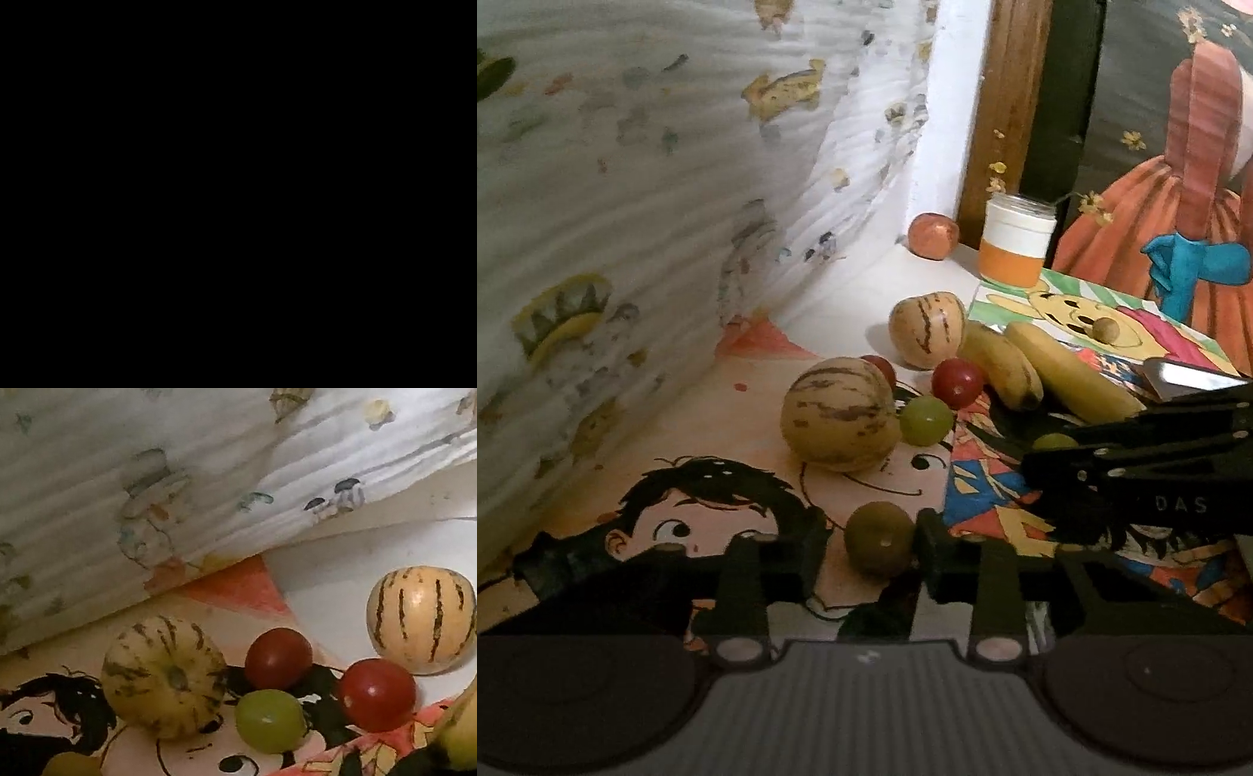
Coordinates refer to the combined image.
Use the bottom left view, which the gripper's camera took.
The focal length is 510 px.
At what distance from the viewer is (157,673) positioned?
0.20 metres

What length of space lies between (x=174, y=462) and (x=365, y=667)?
13.4cm

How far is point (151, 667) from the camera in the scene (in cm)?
19.9

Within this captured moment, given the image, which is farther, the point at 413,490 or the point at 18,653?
the point at 413,490

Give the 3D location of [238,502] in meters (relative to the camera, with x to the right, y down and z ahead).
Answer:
(-0.001, -0.042, 0.277)

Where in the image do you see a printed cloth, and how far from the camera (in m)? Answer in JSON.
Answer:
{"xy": [155, 396], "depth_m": 0.234}

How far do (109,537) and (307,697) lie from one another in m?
0.12

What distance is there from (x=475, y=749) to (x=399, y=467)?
179 mm

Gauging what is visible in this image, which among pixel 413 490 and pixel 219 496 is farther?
pixel 413 490

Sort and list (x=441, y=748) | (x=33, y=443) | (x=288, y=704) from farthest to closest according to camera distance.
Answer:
(x=33, y=443)
(x=288, y=704)
(x=441, y=748)

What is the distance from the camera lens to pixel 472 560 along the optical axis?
33.9 cm

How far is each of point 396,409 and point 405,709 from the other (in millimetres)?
174

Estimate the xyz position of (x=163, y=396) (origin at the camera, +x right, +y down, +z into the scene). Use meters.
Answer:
(-0.038, -0.088, 0.235)

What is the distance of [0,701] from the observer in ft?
0.85

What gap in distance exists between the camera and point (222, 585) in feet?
1.00

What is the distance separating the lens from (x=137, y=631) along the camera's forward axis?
20.8 cm

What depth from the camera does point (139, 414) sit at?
23.5cm

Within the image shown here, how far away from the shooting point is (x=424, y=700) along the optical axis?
0.704ft
